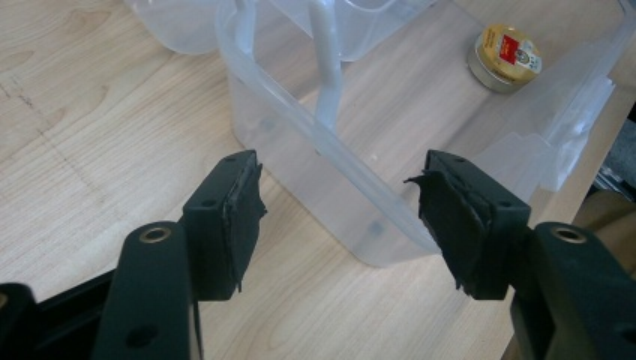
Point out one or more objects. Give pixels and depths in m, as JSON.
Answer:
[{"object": "red label", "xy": [507, 53], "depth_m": 0.321}]

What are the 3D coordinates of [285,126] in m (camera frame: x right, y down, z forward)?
(-0.019, -0.031, 0.187)

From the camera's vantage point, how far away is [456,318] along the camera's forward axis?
0.239 m

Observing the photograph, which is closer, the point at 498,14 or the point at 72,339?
the point at 72,339

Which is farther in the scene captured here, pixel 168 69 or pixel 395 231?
pixel 168 69

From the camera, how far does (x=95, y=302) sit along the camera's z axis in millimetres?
65

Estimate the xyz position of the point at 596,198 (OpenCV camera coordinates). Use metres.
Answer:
(0.324, 0.022, 0.376)

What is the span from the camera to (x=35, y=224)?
0.682 ft

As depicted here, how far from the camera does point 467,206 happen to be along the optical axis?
84 mm

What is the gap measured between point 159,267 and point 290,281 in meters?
0.173

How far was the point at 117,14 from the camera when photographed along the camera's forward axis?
277 millimetres

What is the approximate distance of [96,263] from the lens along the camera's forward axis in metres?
0.207

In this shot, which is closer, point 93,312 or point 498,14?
point 93,312

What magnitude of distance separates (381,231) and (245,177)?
120 millimetres

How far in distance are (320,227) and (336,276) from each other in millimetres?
38

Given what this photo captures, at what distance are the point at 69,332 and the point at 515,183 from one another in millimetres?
207

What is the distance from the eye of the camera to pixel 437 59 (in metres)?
0.334

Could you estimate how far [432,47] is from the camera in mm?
339
